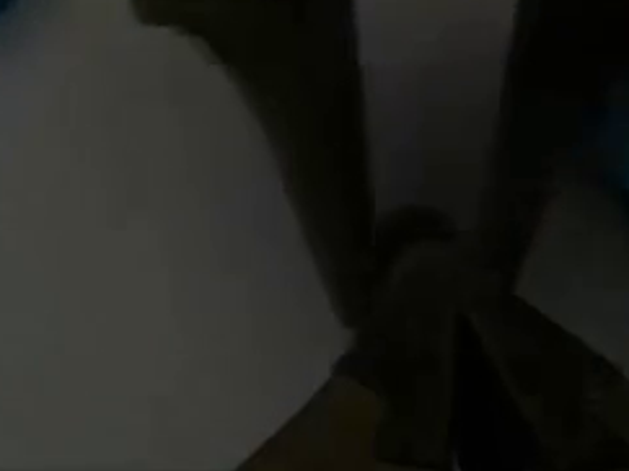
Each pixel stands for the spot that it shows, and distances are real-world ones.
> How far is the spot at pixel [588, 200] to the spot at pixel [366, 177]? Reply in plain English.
Around 2.1 inches.
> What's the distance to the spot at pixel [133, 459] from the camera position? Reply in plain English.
It's roughly 7.4 inches from the lens.
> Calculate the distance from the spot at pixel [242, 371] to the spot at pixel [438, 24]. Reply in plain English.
Looks like 3.8 inches.
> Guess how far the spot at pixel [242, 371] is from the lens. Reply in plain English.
Roughly 7.4 inches.
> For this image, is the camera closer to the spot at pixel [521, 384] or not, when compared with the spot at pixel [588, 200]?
Yes
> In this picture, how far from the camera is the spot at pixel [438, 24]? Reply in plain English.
Roughly 8.2 inches.
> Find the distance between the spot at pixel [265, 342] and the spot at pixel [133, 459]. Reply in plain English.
Approximately 1.4 inches.
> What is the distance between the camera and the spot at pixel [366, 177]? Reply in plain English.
6.8 inches or so.
